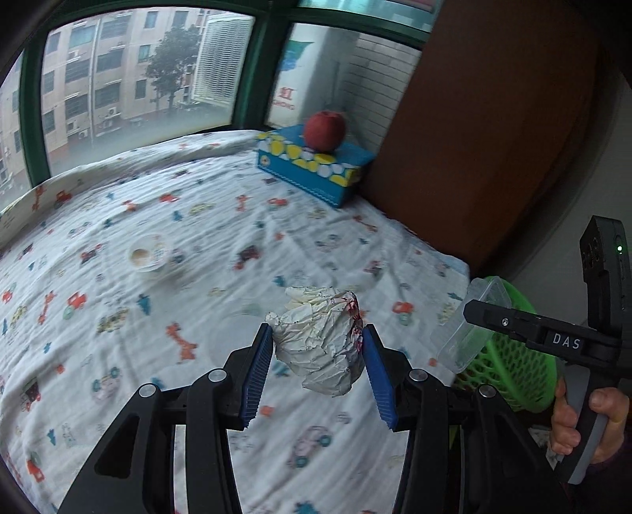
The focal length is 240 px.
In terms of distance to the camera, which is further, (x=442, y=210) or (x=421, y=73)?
(x=442, y=210)

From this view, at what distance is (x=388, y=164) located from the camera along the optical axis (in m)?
0.431

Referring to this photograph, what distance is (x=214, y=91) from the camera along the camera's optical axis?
509 mm

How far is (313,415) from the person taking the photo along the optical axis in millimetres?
212

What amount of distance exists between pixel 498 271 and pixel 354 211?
61.4 centimetres

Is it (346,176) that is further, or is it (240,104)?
(240,104)

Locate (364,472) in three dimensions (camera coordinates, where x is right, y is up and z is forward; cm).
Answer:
(4.8, -19.9, 17.2)

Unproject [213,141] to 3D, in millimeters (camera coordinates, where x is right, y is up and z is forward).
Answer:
(-262, 326, 521)

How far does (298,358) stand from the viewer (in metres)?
0.115

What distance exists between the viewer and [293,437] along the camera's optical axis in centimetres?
19.2

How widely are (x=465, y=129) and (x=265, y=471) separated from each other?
544mm

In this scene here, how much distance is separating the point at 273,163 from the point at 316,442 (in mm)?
496

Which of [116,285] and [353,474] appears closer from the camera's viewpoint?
[353,474]

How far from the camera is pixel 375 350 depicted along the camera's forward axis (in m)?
0.092

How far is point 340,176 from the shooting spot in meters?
0.413

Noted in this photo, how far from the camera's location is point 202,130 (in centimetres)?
57.0

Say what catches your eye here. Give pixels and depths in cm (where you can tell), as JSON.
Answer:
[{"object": "small round cup", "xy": [149, 253], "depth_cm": 26.0}, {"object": "patterned bedsheet", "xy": [158, 316], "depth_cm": 23.4}, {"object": "red apple", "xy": [325, 131], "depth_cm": 39.8}, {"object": "green mesh basket", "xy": [510, 356]}, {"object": "brown wooden panel", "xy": [474, 138], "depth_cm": 31.0}, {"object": "blue tissue box", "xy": [312, 166], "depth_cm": 42.8}]

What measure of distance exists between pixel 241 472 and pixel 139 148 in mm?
630
